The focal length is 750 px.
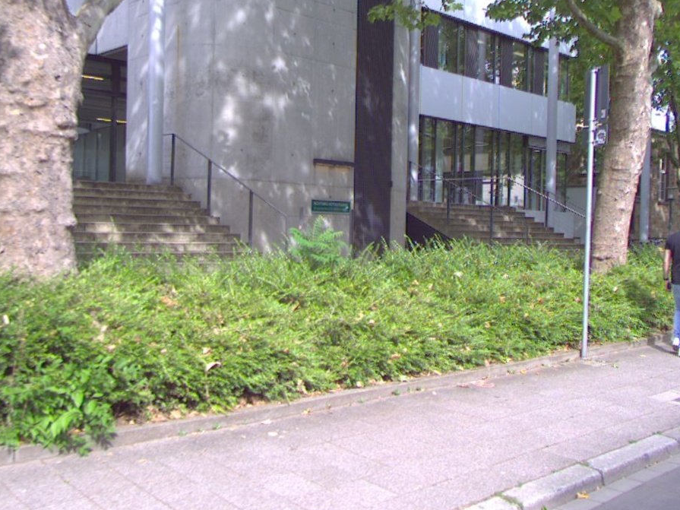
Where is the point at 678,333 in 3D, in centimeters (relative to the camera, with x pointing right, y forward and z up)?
(411, 960, -91)

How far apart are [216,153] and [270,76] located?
1997 mm

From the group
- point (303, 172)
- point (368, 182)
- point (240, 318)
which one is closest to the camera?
point (240, 318)

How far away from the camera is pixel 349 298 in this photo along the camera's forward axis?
26.7 feet

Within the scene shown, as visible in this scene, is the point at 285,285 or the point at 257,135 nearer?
the point at 285,285

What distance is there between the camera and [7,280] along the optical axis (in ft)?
15.6

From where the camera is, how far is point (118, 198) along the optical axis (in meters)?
13.5

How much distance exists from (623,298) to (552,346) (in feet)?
7.16

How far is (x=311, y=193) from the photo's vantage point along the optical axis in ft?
55.2

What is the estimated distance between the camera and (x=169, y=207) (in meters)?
13.9

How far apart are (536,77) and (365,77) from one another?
1704 centimetres

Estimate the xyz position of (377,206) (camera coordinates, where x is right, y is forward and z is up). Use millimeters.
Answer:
(881, 18464, 1136)

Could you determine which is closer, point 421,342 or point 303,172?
point 421,342

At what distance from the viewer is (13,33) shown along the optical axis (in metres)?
4.81

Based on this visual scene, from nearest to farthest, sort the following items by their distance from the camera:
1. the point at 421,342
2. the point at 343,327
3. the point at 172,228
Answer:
the point at 343,327 < the point at 421,342 < the point at 172,228

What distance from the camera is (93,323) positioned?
183 inches

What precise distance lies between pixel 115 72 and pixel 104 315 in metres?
15.2

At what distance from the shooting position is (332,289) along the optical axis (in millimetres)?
7261

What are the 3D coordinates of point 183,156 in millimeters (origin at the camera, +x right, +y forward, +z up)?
(-3292, 15554, 1973)

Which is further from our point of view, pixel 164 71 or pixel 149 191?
pixel 164 71

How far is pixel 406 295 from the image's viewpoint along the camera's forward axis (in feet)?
25.3

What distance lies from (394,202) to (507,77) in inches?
581

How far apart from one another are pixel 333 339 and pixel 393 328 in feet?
1.86
